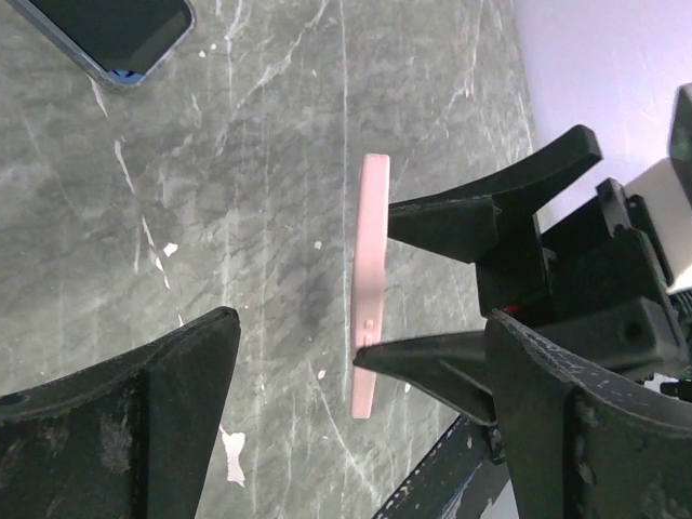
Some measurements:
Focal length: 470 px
depth of point 667,29:
580 mm.
camera proximity point 522,31 vs point 329,98:
Point 329,98.
point 27,57 z-depth:
226 mm.
point 143,469 vs point 433,157 closest:
Point 143,469.
point 416,40 depth estimate:
461 mm.
dist point 329,98 to point 522,31:
449 mm.
